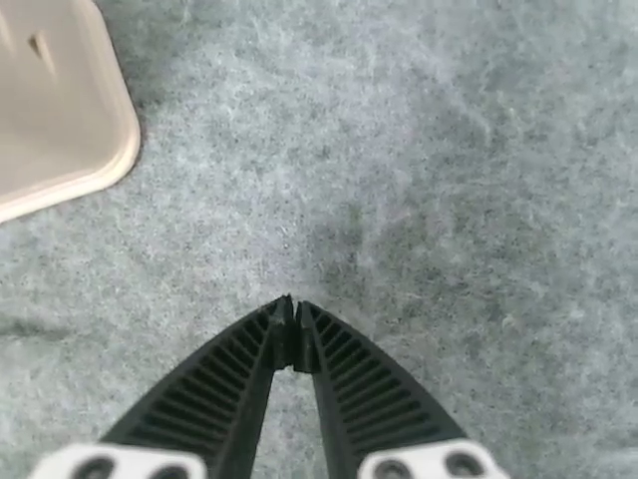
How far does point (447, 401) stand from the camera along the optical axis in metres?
0.147

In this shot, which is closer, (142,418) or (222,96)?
(142,418)

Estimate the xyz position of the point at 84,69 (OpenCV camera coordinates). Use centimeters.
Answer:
(-6.5, -4.6, 12.8)

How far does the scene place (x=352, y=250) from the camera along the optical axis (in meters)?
0.149

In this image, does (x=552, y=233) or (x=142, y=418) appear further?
(x=552, y=233)

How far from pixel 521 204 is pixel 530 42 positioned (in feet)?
0.174

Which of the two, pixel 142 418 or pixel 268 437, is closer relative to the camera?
pixel 142 418

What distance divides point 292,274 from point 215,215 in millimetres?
33

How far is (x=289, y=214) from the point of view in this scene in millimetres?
151

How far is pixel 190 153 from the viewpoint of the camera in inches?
6.02

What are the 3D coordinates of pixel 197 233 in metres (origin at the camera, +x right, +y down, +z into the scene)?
(-0.039, 0.000, 0.152)

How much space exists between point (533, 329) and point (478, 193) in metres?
0.047

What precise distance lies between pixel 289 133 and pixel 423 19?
0.058m

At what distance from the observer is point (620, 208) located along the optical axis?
146mm

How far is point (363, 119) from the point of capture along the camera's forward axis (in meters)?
0.151

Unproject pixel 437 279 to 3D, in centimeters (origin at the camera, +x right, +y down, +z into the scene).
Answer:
(4.0, 1.5, 14.8)

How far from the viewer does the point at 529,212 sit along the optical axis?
0.147m

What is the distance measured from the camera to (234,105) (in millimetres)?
153

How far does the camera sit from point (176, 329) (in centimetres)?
15.1

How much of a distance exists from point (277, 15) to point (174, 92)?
4.3cm

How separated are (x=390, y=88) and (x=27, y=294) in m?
0.140
